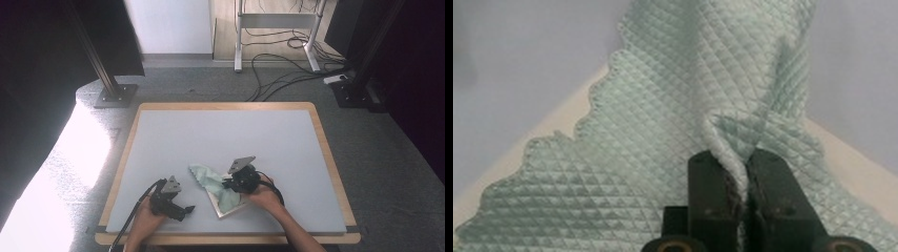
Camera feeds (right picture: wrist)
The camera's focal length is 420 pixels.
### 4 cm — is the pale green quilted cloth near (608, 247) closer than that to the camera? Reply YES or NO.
NO

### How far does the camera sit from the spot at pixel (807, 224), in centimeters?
It's 6.9 cm away.

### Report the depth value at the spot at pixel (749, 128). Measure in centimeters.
The spot at pixel (749, 128) sits about 9.4 cm away.

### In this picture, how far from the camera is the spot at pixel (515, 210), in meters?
Depth: 0.103 m.

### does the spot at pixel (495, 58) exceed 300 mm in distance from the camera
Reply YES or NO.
NO

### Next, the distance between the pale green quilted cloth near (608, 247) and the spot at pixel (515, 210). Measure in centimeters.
Roughly 2.6 cm.

